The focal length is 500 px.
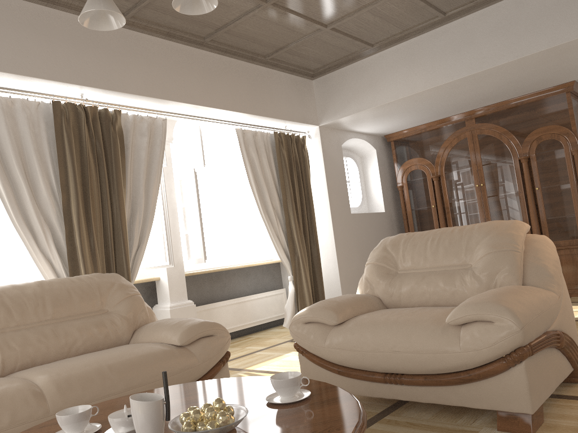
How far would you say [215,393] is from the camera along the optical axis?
6.01 feet

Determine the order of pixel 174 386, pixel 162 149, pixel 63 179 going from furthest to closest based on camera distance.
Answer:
pixel 162 149 → pixel 63 179 → pixel 174 386

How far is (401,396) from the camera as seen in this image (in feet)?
8.03

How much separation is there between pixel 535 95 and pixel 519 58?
1.41 meters

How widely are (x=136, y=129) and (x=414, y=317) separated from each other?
2.90 meters

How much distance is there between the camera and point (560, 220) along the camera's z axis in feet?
18.1

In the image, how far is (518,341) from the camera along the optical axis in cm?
205

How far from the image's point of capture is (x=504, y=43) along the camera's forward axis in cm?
448

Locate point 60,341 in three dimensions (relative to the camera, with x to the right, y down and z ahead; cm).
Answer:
(-122, 67, 268)

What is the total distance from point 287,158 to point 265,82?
850 mm

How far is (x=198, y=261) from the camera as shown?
15.9 ft

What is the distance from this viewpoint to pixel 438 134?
21.1 feet

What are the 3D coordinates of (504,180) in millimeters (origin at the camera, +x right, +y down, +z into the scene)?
(2545, -429, 5901)

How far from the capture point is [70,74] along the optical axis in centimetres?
368

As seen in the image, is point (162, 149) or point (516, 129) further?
point (516, 129)

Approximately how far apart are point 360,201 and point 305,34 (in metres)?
2.63

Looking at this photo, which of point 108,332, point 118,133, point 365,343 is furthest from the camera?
point 118,133

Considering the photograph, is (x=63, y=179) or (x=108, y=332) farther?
(x=63, y=179)

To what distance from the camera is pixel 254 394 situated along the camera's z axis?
5.74 ft

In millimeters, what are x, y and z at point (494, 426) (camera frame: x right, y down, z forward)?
(896, 918, 2186)

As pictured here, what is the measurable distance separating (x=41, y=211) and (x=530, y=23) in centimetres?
426

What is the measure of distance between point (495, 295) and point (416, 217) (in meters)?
4.51
